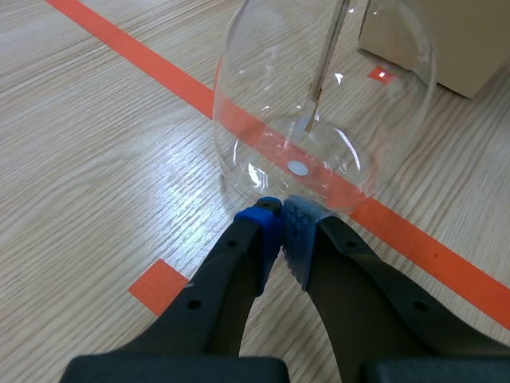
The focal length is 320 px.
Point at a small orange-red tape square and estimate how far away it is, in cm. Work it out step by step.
Position in the image: (158, 286)
Edge pixels: (143, 303), (173, 268)
Size in the image = √((173 − 143)² + (303 − 268)²) = 46 px
Real size ≈ 2.0 cm
Depth = focal length × real size / size in the image = 320 × 2.0 / 46 = 13.9 cm
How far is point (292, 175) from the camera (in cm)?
18.0
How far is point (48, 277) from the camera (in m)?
0.14
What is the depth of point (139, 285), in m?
0.14
